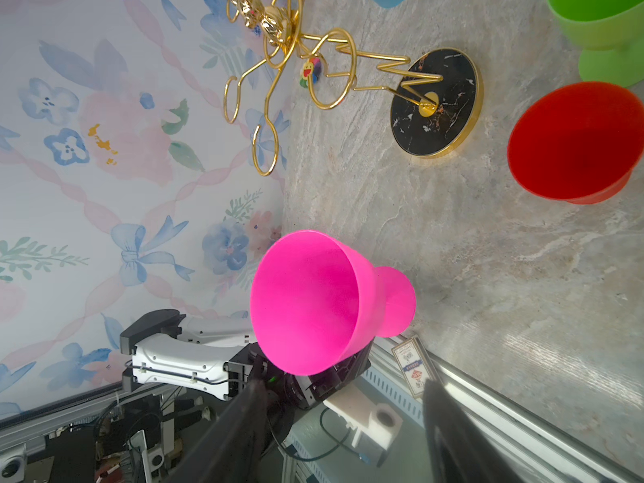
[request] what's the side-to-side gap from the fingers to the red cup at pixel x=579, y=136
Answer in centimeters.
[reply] Right: 22.8 cm.
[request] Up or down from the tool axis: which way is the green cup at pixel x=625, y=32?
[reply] Up.
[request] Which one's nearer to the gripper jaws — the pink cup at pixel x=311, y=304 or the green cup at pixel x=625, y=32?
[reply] The pink cup.
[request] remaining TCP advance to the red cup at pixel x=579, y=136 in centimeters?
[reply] 20.7 cm.
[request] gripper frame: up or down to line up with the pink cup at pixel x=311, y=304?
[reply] Down.
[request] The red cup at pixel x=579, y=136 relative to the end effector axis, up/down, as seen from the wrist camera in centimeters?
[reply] Up: 5.6 cm.
